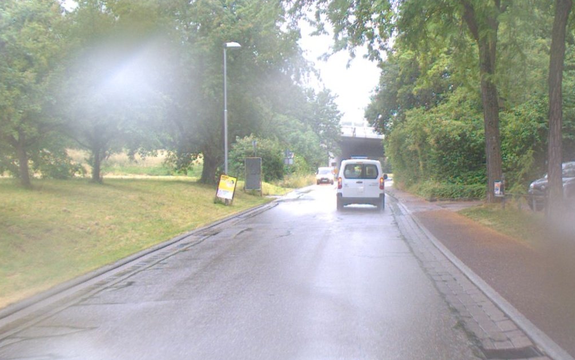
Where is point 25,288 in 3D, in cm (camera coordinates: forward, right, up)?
(1246, -339, -135)

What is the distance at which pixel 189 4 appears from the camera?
146 feet

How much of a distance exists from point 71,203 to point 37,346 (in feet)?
48.2

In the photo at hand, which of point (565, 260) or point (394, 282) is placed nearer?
point (394, 282)

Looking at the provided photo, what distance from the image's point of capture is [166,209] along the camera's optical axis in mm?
28049

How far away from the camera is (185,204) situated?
3107cm

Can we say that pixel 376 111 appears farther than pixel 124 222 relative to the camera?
Yes

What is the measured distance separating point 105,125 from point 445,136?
674 inches

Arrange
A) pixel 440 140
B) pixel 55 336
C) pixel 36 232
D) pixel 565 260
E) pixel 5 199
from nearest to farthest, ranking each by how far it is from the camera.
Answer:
pixel 55 336 < pixel 565 260 < pixel 36 232 < pixel 5 199 < pixel 440 140

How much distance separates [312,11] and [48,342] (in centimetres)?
2643

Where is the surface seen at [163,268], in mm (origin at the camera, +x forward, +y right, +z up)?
(14626, -1922, -1318)

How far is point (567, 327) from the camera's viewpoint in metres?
8.29

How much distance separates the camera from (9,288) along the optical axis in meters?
12.5

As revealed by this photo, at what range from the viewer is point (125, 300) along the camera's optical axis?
11123 millimetres

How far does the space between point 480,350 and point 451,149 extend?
3486cm

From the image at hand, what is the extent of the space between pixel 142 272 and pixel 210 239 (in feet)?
18.8

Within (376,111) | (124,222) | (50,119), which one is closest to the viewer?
(124,222)

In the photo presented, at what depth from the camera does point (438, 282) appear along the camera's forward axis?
39.1ft

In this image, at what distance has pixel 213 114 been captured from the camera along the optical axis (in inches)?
1679

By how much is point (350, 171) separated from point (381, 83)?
78.7 feet

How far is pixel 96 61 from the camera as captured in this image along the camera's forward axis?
3101cm

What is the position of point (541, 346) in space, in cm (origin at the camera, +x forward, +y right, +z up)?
(780, 219, -137)

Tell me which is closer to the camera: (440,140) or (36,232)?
(36,232)
